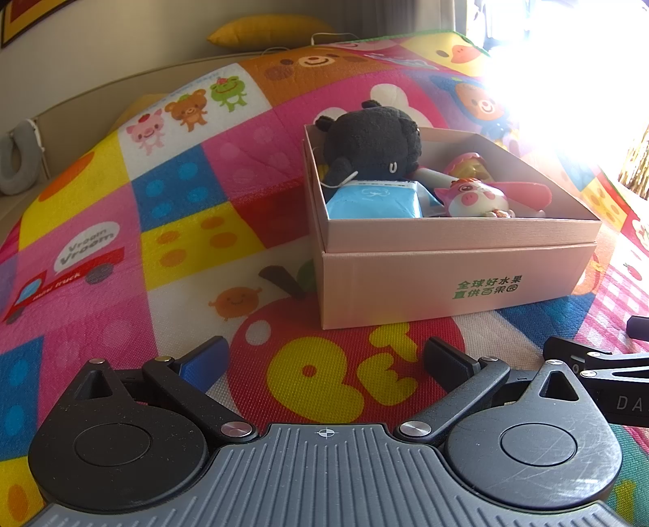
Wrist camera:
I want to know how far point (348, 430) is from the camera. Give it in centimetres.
approx. 6.3 cm

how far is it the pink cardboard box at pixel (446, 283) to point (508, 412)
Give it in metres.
approx. 0.099 m

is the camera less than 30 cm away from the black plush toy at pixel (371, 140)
yes

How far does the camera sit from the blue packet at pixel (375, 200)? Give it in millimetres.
approx. 184 mm

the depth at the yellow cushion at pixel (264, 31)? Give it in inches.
approx. 27.9 in

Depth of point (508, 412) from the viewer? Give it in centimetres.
approx. 6.1 cm

